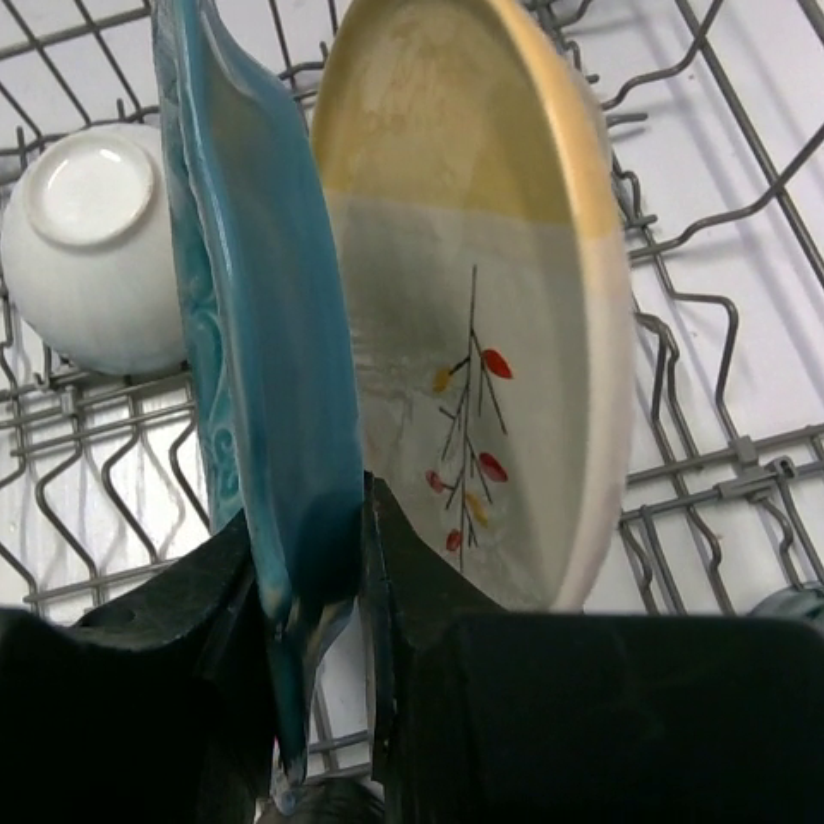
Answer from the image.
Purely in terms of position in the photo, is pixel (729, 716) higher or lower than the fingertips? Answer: lower
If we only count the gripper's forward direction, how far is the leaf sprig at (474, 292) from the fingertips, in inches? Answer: 1.9 inches
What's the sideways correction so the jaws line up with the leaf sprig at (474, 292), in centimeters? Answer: right: 3.6 centimeters
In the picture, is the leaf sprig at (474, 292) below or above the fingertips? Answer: above
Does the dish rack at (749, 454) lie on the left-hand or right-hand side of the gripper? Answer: right
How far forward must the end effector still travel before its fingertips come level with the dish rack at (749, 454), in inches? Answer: 3.4 inches
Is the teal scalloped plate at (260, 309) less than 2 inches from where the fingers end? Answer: no
